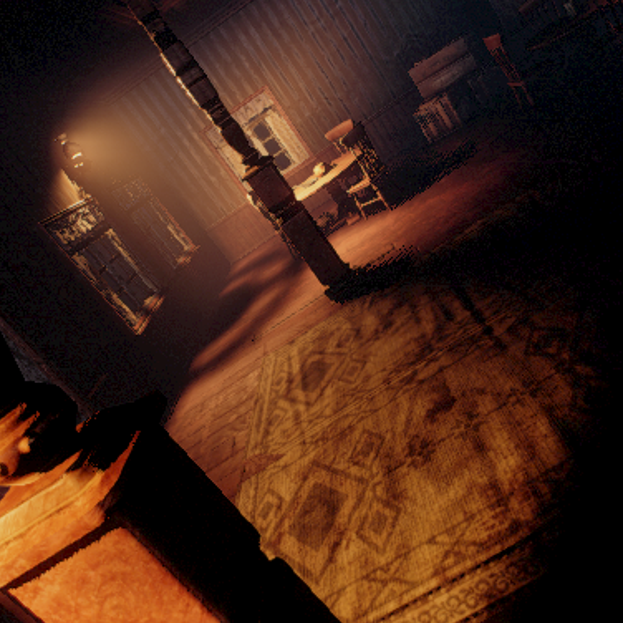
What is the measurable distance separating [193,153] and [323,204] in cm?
270

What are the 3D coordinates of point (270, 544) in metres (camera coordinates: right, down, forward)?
(-0.22, 1.33, 3.32)

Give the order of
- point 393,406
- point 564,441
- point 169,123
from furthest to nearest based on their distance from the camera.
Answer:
point 169,123, point 393,406, point 564,441

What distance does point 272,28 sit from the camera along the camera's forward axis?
9061 millimetres

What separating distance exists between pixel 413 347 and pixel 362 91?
7.06 m

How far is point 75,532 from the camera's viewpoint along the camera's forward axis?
1.01 metres

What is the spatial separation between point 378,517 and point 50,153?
6.36m

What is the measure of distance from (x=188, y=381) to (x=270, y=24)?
21.4ft

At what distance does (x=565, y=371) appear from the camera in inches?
112

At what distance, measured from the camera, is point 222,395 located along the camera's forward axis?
5627mm

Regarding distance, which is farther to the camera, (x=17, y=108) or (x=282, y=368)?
(x=17, y=108)

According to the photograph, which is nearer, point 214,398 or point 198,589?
point 198,589

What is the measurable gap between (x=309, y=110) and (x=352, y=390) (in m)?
7.11

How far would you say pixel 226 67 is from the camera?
933cm

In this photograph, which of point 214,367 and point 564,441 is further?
point 214,367

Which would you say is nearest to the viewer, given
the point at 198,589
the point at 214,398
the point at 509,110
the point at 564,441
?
the point at 198,589

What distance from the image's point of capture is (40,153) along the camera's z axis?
6719 millimetres

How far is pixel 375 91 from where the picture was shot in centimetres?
951

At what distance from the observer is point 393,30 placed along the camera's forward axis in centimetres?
907

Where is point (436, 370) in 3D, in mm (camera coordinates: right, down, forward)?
(845, 372, 3592)

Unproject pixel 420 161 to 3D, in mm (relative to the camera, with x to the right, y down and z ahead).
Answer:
(1802, -2494, 8408)

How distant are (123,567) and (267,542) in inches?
94.8

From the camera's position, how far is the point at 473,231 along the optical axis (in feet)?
16.3
